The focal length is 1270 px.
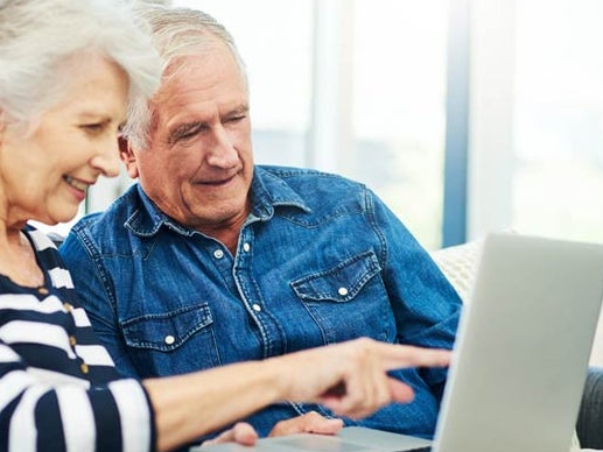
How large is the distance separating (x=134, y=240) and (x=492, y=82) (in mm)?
2656

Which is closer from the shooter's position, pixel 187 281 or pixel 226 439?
pixel 226 439

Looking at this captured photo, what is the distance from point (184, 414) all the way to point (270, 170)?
2.98 ft

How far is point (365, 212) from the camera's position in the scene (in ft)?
6.63

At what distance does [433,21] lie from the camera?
14.2 ft

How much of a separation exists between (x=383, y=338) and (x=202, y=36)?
1.74ft

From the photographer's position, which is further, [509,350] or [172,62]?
[172,62]

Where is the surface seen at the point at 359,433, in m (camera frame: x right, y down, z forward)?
(0.07, 0.26, 1.61)

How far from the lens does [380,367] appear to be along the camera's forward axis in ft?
4.28

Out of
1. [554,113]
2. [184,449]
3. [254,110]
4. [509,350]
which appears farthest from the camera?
[554,113]

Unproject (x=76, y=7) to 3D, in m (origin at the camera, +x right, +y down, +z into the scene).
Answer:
(-0.25, -0.24, 1.41)

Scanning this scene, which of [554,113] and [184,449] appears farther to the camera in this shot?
[554,113]

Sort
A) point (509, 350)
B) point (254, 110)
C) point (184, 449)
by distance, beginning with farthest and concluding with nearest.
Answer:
1. point (254, 110)
2. point (184, 449)
3. point (509, 350)

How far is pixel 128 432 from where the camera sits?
118 centimetres

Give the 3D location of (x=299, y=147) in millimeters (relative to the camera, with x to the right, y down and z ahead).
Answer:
(-8, -249, 4001)

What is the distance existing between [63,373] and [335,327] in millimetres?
578

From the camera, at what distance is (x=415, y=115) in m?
4.34

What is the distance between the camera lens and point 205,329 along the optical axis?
1809 millimetres

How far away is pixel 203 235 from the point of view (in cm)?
189

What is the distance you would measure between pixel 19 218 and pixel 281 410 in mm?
517

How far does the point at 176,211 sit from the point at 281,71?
6.87 ft

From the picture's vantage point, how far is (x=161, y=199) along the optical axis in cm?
191

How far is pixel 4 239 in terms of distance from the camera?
1.46 metres
